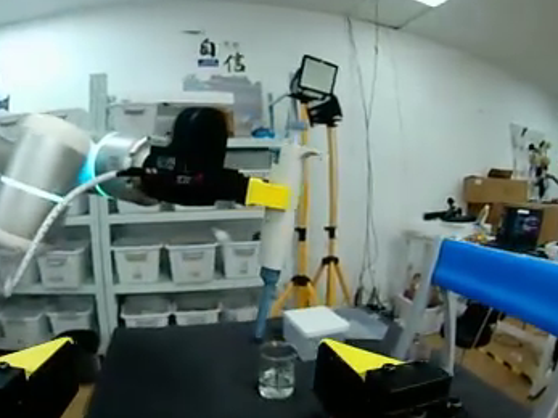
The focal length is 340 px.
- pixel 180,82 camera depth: 91 inches.
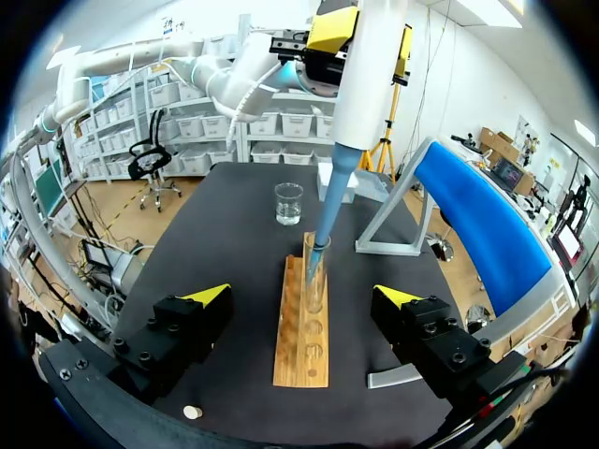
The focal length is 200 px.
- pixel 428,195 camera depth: 12 inches.
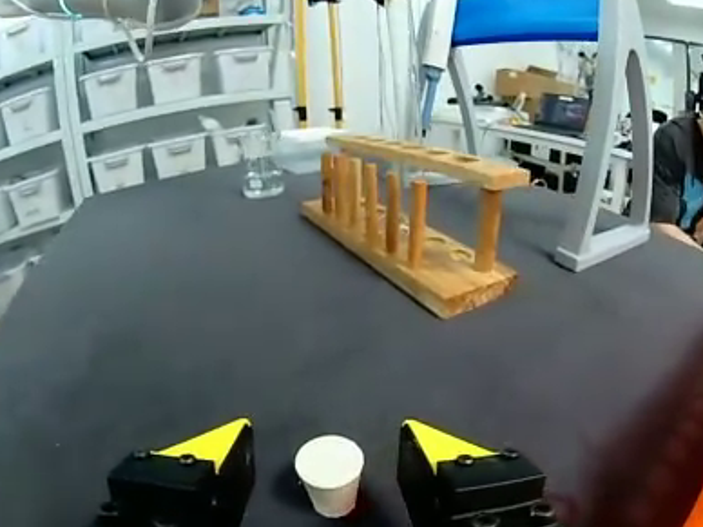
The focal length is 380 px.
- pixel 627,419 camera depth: 5 inches.
